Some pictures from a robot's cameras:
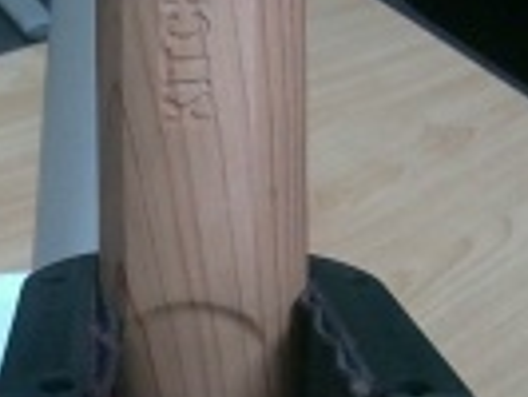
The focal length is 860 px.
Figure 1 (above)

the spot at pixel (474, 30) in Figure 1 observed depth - 1.704 meters.
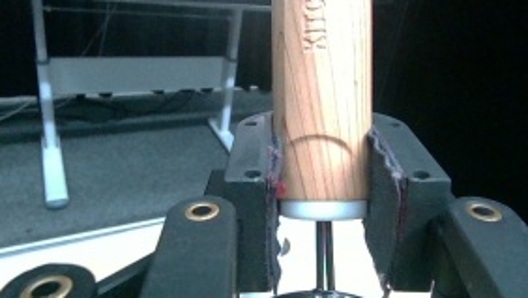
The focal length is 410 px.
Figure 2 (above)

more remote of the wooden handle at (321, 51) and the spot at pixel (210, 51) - The spot at pixel (210, 51).
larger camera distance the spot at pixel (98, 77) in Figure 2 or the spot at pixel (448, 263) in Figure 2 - The spot at pixel (98, 77) in Figure 2.
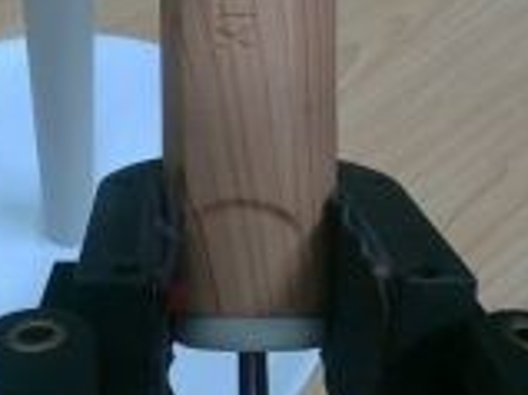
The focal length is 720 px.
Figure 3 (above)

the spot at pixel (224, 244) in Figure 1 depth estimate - 0.097 meters.
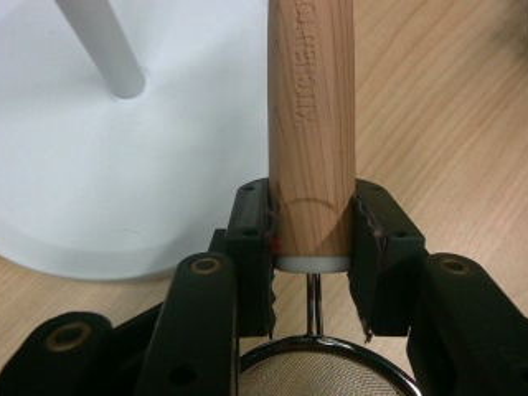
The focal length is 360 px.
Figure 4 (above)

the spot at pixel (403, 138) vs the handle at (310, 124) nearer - The handle at (310, 124).
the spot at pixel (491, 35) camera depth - 0.217 meters.
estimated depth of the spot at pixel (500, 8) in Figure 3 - 0.406 meters.
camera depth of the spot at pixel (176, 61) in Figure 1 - 0.099 meters.
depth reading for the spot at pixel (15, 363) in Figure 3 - 0.066 meters.
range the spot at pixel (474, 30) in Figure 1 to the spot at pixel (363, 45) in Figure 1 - 1.175 meters.
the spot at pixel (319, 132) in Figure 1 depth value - 0.508 meters.
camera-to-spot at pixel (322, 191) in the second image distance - 0.097 meters.
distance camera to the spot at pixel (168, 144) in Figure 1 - 0.098 meters.
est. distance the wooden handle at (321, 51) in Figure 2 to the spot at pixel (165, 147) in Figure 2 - 1.764 meters.
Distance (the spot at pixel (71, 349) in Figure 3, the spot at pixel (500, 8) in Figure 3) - 0.385 meters.
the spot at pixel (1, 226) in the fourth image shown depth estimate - 0.175 meters.
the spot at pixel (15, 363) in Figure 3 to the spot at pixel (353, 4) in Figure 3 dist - 0.350 meters.
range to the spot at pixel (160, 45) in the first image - 0.099 meters.
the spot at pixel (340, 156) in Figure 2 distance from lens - 0.097 meters.
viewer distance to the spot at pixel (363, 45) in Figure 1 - 0.590 meters.
